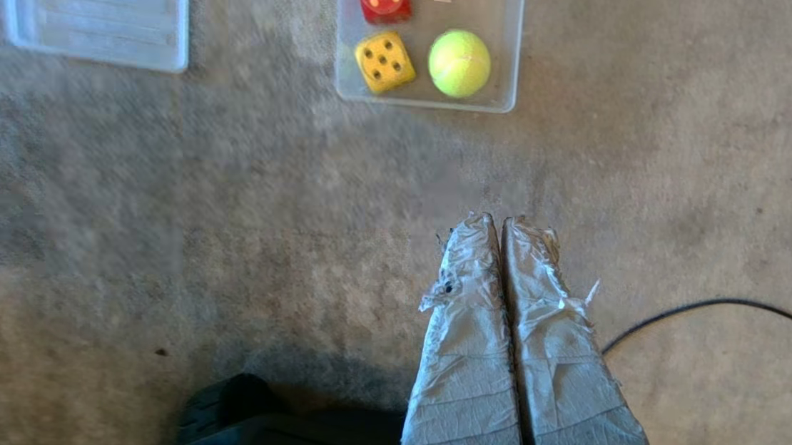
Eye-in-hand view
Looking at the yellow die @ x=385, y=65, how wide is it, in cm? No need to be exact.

It's about 5cm across.

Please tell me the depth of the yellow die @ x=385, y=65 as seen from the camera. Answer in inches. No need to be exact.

Somewhere near 19in.

